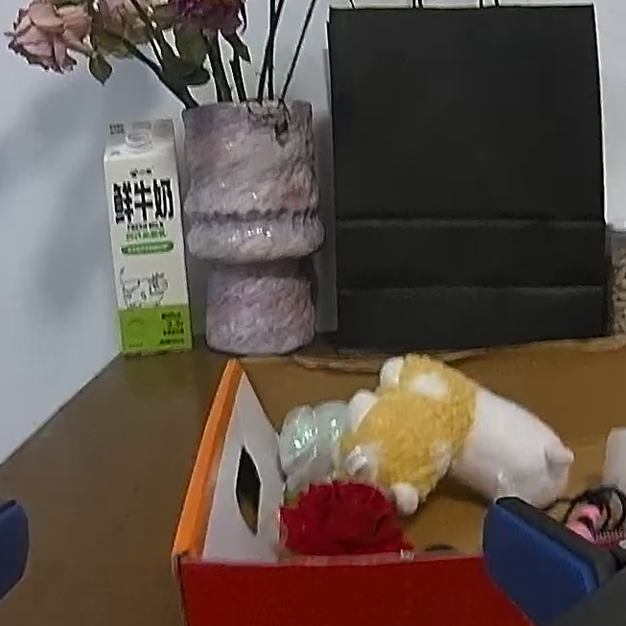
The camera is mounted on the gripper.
The answer for where the black paper bag located at [467, 120] is vertically in the image relative to the red rose is up.
In order to be centred horizontally, the milk carton located at [143, 197] would have to be shifted to the right.
Which way the red rose moves to reach the black paper bag located at [467, 120], left or right in the image: right.
the on-screen vertical direction for getting the milk carton located at [143, 197] to the red rose is down
toward the black paper bag located at [467, 120], the camera-relative depth direction for the red rose: farther
Against the red rose, in depth from the camera, the milk carton located at [143, 197] is farther.
